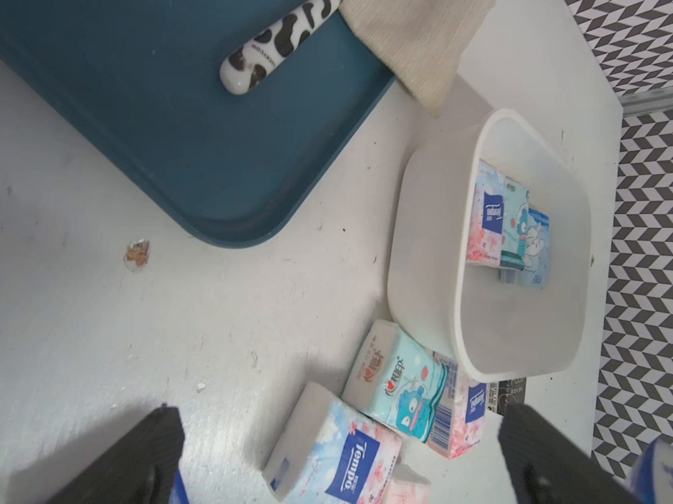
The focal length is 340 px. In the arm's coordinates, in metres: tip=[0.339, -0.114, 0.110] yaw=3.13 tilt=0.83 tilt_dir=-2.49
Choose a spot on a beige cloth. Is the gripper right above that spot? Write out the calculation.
Beige cloth: pixel (415, 14)
Going straight down, the gripper lands at: (196, 329)
Offset right in the picture ~ 0.134 m
Offset up in the picture ~ 0.177 m
Picture right, in the arm's axes = (cos(yaw), sin(yaw)) = (cos(3.13), sin(3.13)) = (-1.000, 0.012)
Picture up, in the arm's axes = (-sin(yaw), cos(yaw)) = (-0.012, -1.000)
Move = offset right * picture right + offset up * picture up = 0.134 * (-1.000, 0.012) + 0.177 * (-0.012, -1.000) = (-0.136, -0.175) m
Target = tip + move = (0.339, -0.114) + (-0.136, -0.175) = (0.203, -0.289) m
Length of the move = sqrt((-0.136)**2 + (-0.175)**2) = 0.222 m
Lined up (within 0.02 m)? 0.222 >= 0.02, so no
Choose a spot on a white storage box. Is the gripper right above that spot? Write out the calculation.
White storage box: pixel (480, 309)
Going straight down, the gripper lands at: (196, 329)
Offset right in the picture ~ 0.278 m
Offset up in the picture ~ -0.035 m (measured in the arm's xy plane; from this camera angle, the point appears above the landing spot)
Picture right, in the arm's axes = (cos(yaw), sin(yaw)) = (cos(3.13), sin(3.13)) = (-1.000, 0.012)
Picture up, in the arm's axes = (-sin(yaw), cos(yaw)) = (-0.012, -1.000)
Move = offset right * picture right + offset up * picture up = 0.278 * (-1.000, 0.012) + (-0.035) * (-0.012, -1.000) = (-0.278, 0.038) m
Target = tip + move = (0.339, -0.114) + (-0.278, 0.038) = (0.061, -0.076) m
Length of the move = sqrt((-0.278)**2 + 0.038**2) = 0.281 m
Lined up (within 0.02 m)? 0.281 >= 0.02, so no
